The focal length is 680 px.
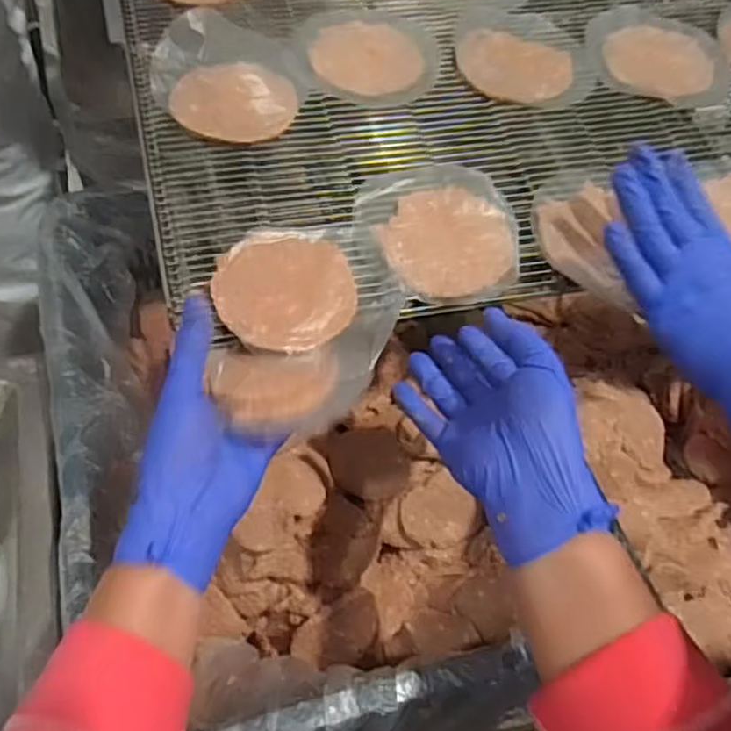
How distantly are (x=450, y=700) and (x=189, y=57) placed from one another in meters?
0.49

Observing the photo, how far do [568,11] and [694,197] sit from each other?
10.30 inches

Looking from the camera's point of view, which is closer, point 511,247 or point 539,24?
point 511,247

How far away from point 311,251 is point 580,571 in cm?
25.0

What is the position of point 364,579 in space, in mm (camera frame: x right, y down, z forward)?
(-4, 185, 579)

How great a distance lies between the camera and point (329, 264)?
0.45 m

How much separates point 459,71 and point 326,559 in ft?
1.30

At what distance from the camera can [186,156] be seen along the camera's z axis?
0.48 meters

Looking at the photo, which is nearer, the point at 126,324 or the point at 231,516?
the point at 231,516

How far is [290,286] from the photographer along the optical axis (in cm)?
43.4

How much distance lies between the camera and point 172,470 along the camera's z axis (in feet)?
1.13

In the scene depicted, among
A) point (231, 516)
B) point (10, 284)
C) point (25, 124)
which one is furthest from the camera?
point (10, 284)

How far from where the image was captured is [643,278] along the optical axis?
441 millimetres

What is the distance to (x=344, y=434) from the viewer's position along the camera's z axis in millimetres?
587

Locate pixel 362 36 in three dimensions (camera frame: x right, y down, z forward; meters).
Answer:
(-0.006, -0.260, 0.560)

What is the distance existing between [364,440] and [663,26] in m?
0.43

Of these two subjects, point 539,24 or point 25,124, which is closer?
point 539,24

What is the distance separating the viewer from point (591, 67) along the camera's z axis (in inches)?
22.71

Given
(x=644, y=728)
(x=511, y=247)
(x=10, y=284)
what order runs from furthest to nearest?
(x=10, y=284)
(x=511, y=247)
(x=644, y=728)

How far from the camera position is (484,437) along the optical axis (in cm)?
37.8

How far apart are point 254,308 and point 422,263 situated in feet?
0.38

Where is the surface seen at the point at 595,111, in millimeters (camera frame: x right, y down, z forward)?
(174, -195, 562)

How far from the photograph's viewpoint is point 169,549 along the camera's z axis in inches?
13.06
